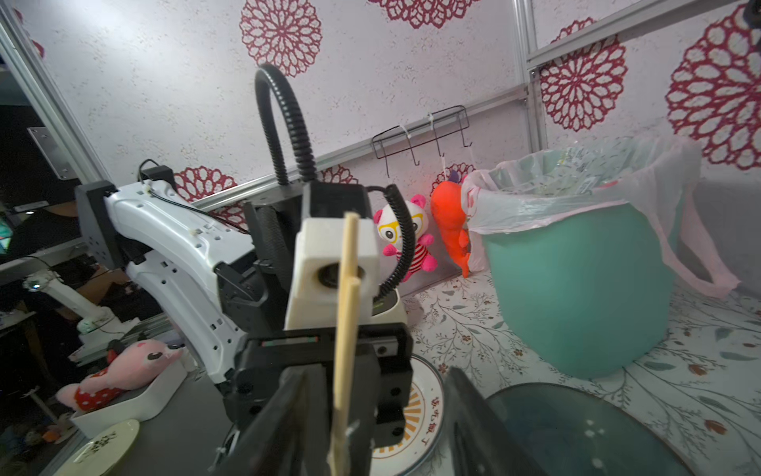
the dark plate seen at (576, 432) distance from viewpoint	30.9 centimetres
tool-frame planar end effector move to the dark plate seen at (576, 432)	23.1 centimetres right / 24.4 centimetres down
